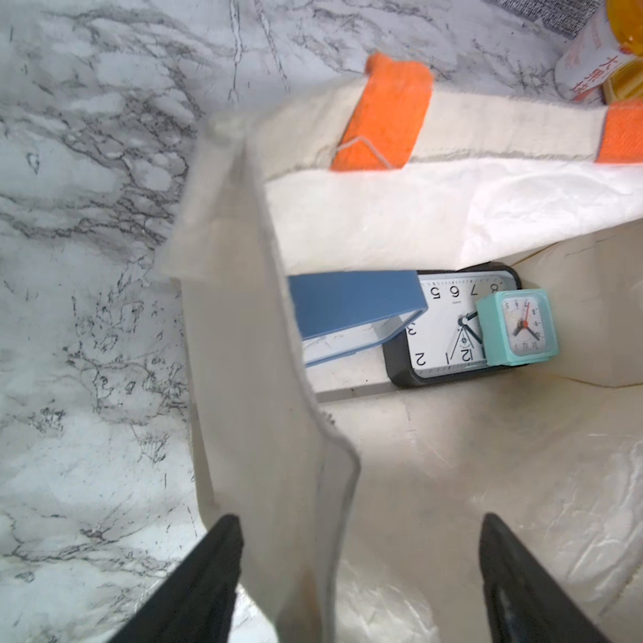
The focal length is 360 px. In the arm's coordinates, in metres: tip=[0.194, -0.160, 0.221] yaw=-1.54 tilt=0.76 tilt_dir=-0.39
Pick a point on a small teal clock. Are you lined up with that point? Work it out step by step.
Small teal clock: pixel (517, 328)
Where the gripper would land if lowered vertically: (258, 450)
Gap right in the picture ≈ 0.209 m
Gap up in the picture ≈ 0.096 m
Picture right, in the arm's axes = (cos(yaw), sin(yaw)) = (cos(-1.54), sin(-1.54)) = (0.031, -1.000)
Picture up, in the arm's axes = (-sin(yaw), cos(yaw)) = (1.000, 0.031)
Move = gap right · picture right + gap up · picture up = 0.209 · (0.031, -1.000) + 0.096 · (1.000, 0.031) = (0.102, -0.206) m
Target = tip + move = (0.194, -0.160) + (0.102, -0.206) = (0.296, -0.366) m
Distance to move = √(0.102² + (-0.206)²) = 0.230 m
Lined up (within 0.02 m)? 0.230 ≥ 0.02, so no
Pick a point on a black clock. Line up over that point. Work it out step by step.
Black clock: pixel (445, 333)
Where the gripper would land if lowered vertically: (258, 450)
Gap right in the picture ≈ 0.159 m
Gap up in the picture ≈ 0.095 m
Picture right, in the arm's axes = (cos(yaw), sin(yaw)) = (cos(-1.54), sin(-1.54)) = (0.031, -1.000)
Picture up, in the arm's axes = (-sin(yaw), cos(yaw)) = (1.000, 0.031)
Move = gap right · picture right + gap up · picture up = 0.159 · (0.031, -1.000) + 0.095 · (1.000, 0.031) = (0.100, -0.156) m
Target = tip + move = (0.194, -0.160) + (0.100, -0.156) = (0.294, -0.316) m
Distance to move = √(0.100² + (-0.156)²) = 0.185 m
Lined up already (within 0.02 m)? 0.185 ≥ 0.02, so no
